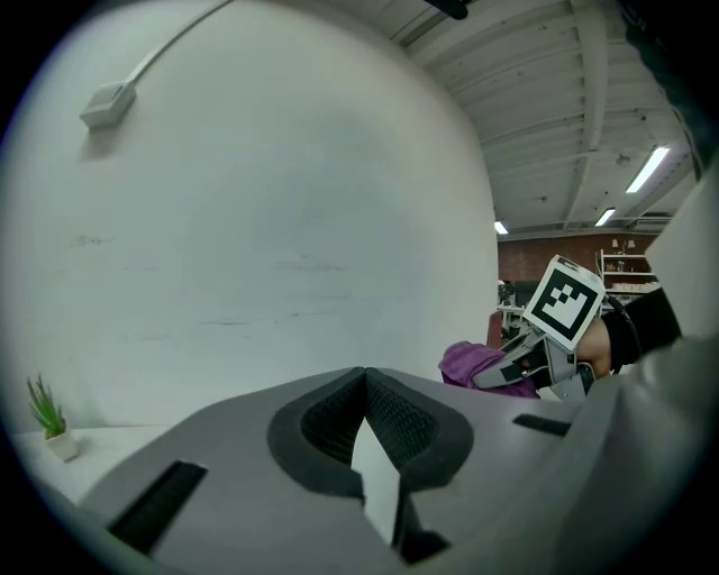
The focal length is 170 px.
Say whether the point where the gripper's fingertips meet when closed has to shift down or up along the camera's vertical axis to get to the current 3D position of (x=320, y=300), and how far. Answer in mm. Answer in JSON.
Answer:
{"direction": "up", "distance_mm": 24}

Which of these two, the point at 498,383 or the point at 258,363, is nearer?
the point at 498,383

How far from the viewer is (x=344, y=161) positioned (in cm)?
33.1

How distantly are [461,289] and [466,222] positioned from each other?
342mm

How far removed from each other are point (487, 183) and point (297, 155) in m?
1.560

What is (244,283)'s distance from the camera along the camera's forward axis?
0.775ft

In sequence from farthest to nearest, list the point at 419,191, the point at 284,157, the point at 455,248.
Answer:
the point at 455,248 → the point at 419,191 → the point at 284,157

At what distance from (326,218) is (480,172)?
4.609 ft

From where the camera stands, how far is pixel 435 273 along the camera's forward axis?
1.786 ft

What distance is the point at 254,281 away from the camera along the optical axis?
0.805 ft

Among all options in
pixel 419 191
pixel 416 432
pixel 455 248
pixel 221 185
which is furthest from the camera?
pixel 455 248

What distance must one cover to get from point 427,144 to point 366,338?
29.52 inches

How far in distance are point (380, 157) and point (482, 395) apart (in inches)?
20.28

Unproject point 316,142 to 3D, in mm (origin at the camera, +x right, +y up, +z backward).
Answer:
(-94, 302, -289)

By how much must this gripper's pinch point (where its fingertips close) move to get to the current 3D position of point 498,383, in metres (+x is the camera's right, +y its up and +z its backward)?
(0.161, -0.068, -0.048)

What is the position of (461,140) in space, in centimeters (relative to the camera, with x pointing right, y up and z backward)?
(64.8, 93.8, -80.6)

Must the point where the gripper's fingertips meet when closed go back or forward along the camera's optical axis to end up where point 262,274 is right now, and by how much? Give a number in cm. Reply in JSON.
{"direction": "forward", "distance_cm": 14.3}

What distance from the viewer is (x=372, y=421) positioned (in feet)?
0.294

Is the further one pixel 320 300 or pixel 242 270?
pixel 320 300

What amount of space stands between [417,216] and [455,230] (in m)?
0.278

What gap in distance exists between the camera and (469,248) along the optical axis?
2.434 ft

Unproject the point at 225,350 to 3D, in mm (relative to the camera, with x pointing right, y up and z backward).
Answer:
(-215, -104, -216)

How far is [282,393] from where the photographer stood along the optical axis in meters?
0.072

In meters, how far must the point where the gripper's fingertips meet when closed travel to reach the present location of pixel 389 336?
0.328

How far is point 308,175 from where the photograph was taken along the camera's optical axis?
0.287m

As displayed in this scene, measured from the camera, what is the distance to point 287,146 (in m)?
0.256

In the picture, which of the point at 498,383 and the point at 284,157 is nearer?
the point at 498,383
